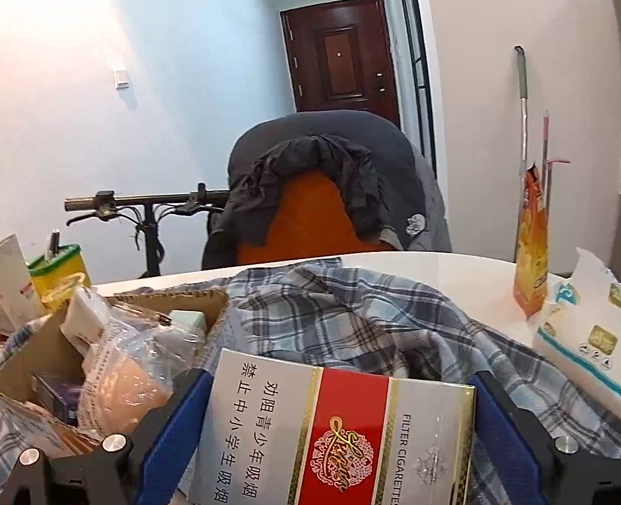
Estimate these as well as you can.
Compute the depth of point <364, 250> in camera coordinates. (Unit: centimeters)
69.2
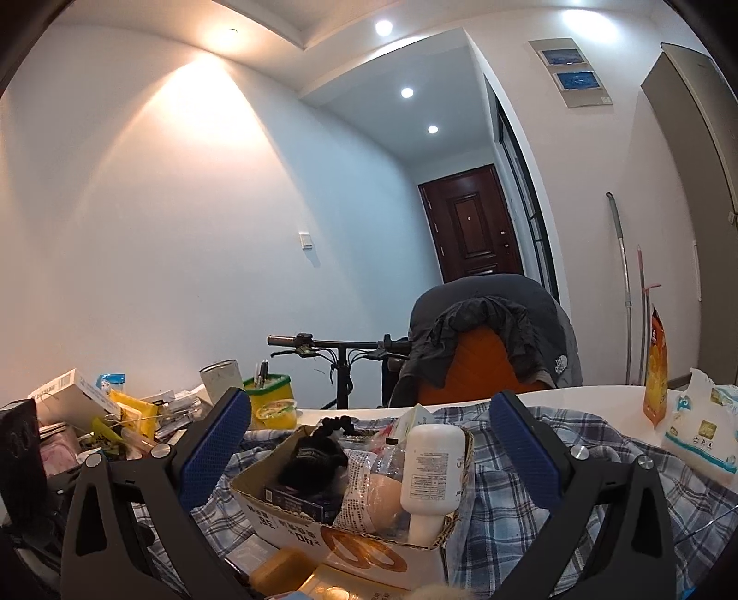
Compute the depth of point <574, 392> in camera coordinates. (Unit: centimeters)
36.7
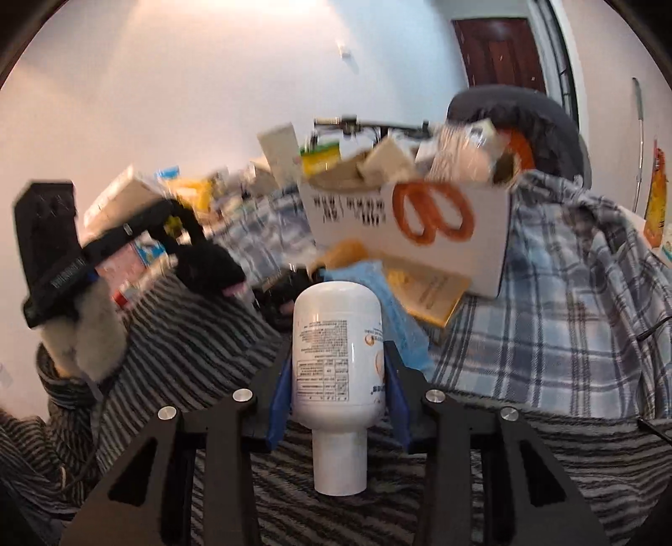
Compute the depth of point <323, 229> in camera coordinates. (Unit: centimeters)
28.0
